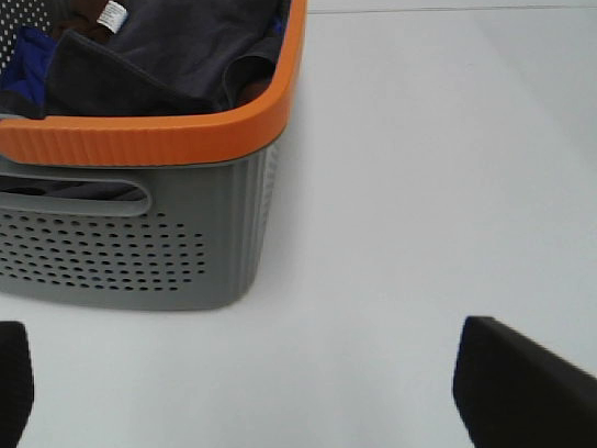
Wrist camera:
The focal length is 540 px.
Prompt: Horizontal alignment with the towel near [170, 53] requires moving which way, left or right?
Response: left

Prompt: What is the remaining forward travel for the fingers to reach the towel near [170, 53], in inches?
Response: 17.1 in

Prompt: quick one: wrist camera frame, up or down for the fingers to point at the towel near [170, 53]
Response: up

